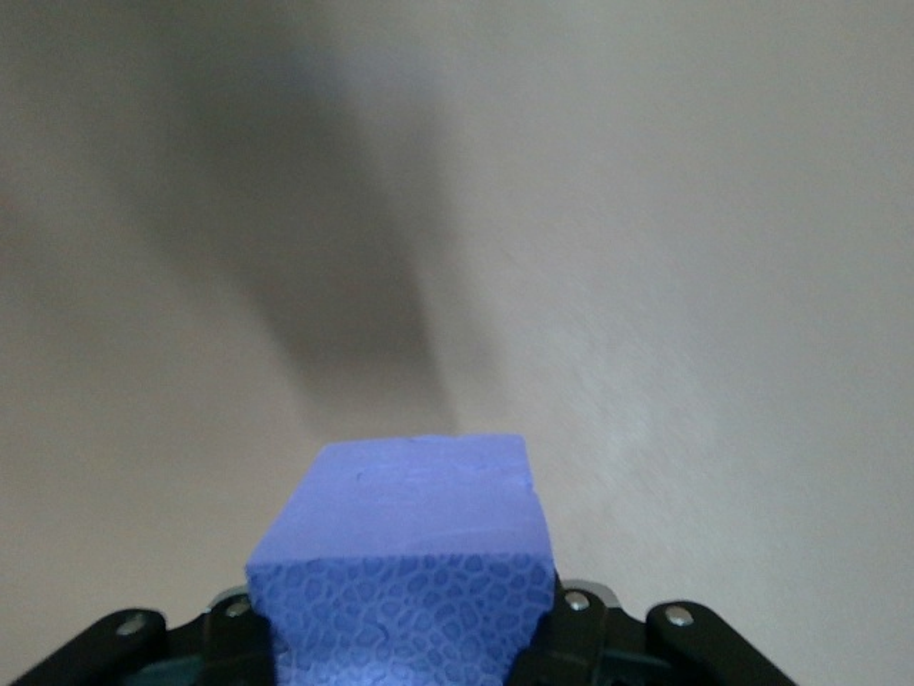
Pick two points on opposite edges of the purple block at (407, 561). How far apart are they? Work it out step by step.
Physical size ~ 5.8 cm
Edge pixels: (247, 565), (551, 558)
Apparent size = sqrt((551 - 247)**2 + (565 - 558)**2) = 304 px
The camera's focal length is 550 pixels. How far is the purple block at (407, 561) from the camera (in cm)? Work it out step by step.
Depth = focal length * physical size / apparent size = 550 * 5.8 / 304 = 10.5 cm
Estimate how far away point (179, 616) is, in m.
0.29
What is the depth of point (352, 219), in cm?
25.5
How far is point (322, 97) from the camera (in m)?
0.25
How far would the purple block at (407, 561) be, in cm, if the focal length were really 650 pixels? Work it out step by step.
Depth = focal length * physical size / apparent size = 650 * 5.8 / 304 = 12.4 cm
